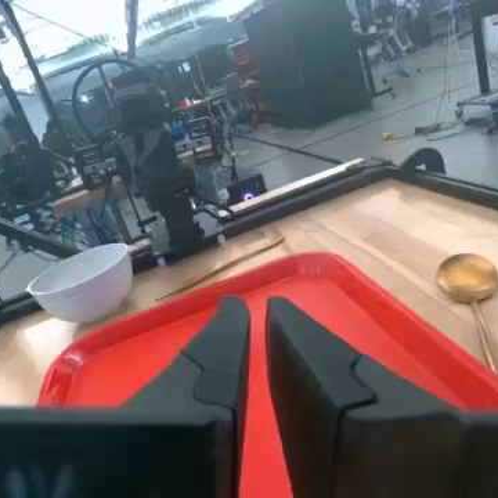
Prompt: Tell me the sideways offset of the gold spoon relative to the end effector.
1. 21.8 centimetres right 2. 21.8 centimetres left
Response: 1.

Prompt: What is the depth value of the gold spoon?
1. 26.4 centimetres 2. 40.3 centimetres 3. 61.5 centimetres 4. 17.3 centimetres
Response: 2.

